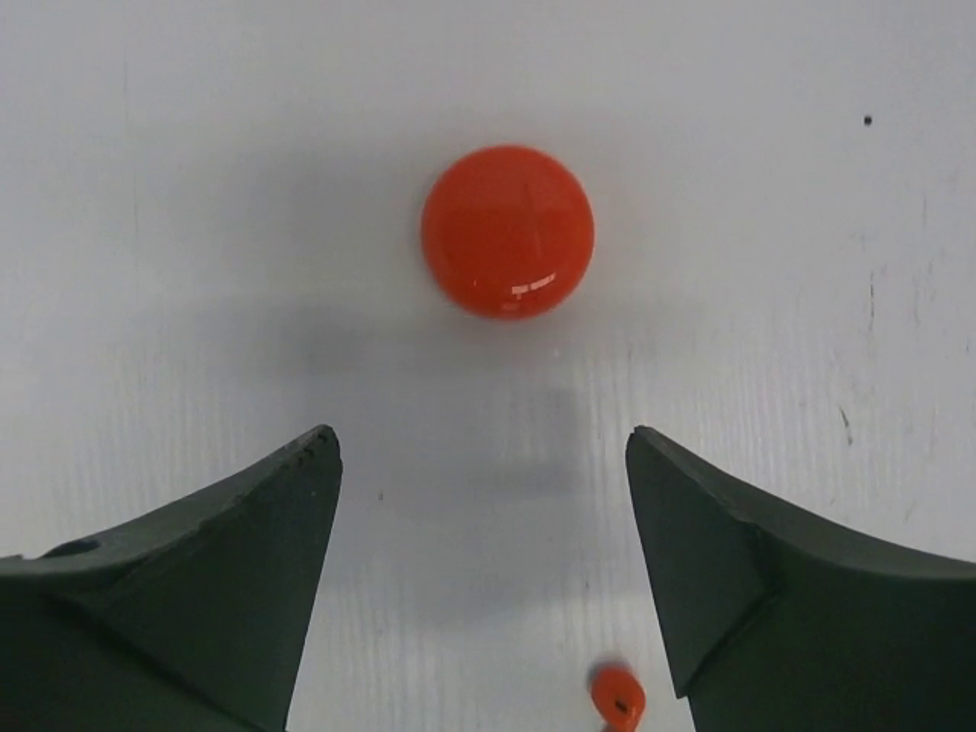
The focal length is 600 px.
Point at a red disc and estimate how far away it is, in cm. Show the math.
Position in the image: (507, 229)
Edges: (421, 231), (593, 231)
Size in pixels = 593 - 421 = 172 px
Real size ≈ 4.9 cm
Depth = focal length · real size / size in pixels = 600 · 4.9 / 172 = 17.1 cm
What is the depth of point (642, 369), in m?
0.185
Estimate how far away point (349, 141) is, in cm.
17.8
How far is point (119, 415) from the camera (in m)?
0.176
